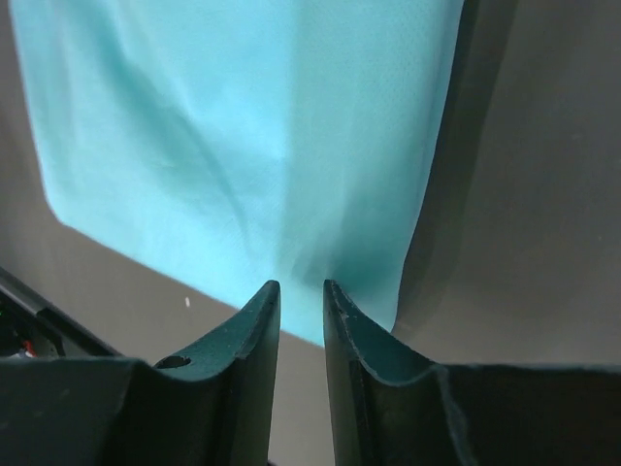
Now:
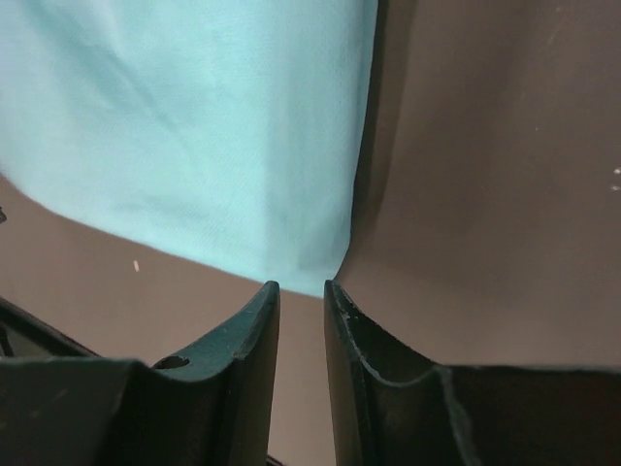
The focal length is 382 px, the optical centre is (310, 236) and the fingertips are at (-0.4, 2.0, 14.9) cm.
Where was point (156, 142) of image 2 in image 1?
[212, 202]
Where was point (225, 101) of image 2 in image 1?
[285, 173]
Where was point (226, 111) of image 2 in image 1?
[285, 181]
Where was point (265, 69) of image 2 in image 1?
[326, 153]
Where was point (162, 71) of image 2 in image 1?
[228, 139]
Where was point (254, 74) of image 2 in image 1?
[316, 154]
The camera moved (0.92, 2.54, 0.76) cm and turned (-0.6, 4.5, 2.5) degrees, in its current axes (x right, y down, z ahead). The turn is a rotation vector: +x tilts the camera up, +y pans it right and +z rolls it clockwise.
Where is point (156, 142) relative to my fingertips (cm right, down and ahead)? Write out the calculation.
Same point in image 1: (212, 202)
Lens distortion: small
Without the rotation = (212, 202) rotated by (0.6, -4.5, -2.5) degrees = (178, 202)
Shift in y = 202 - 142 = 60 px
Pixels from centre = 202 - 236 = -34 px
Depth = (focal length * move down - pixels from centre * move ahead) / shift = (382 * 2.54 - (-34) * 0.76) / 60 = (970.28 - (-25.84)) / 60 = 996.12 / 60 = 16.6 cm
Right of the camera = (x - centre x) * depth / focal length = (156 - 310) * 16.6 / 382 = -6.7 cm
Down from the camera = (y - centre y) * depth / focal length = (142 - 236) * 16.6 / 382 = -4.1 cm
Offset = (right, down, depth) - fingertips = (-6.7, -4.1, 16.6) - (-0.4, 2.0, 14.9) = (-6.3, -6.1, 1.7) cm
Is that point where the fingertips would close? no
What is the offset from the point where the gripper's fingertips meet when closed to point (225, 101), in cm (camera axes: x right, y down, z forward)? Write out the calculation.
Same point in image 1: (285, 173)
Lens distortion: small
Without the rotation = (285, 173) rotated by (0.6, -4.5, -2.5) degrees = (252, 170)
Shift in y = 170 - 101 = 69 px
Pixels from centre = 170 - 236 = -66 px
Depth = (focal length * move down - pixels from centre * move ahead) / shift = (382 * 2.54 - (-66) * 0.76) / 69 = (970.28 - (-50.16)) / 69 = 1020.44 / 69 = 14.8 cm
Right of the camera = (x - centre x) * depth / focal length = (225 - 310) * 14.8 / 382 = -3.3 cm
Down from the camera = (y - centre y) * depth / focal length = (101 - 236) * 14.8 / 382 = -5.2 cm
Offset = (right, down, depth) - fingertips = (-3.3, -5.2, 14.8) - (-0.4, 2.0, 14.9) = (-2.9, -7.2, -0.1) cm
Is that point where the fingertips would close? no
